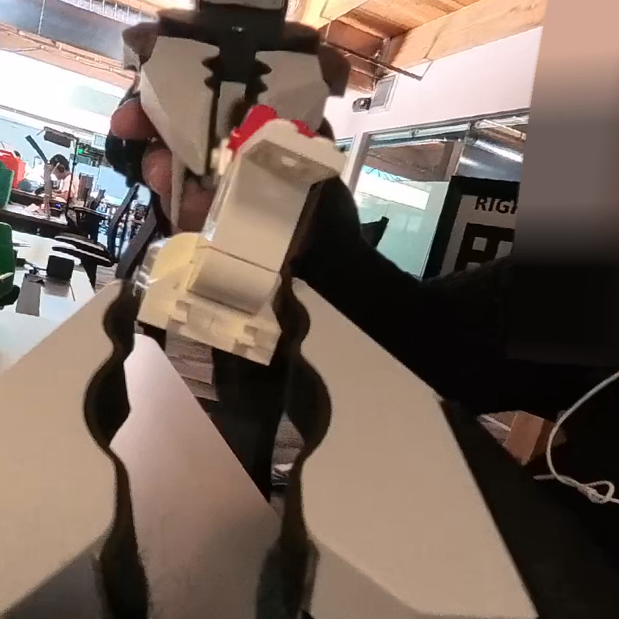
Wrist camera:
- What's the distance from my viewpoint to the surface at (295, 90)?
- 0.191 metres
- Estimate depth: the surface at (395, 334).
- 0.426 metres
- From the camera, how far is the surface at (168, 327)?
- 0.117 metres
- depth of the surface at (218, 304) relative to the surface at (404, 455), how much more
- 0.036 metres
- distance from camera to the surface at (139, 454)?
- 0.376 metres
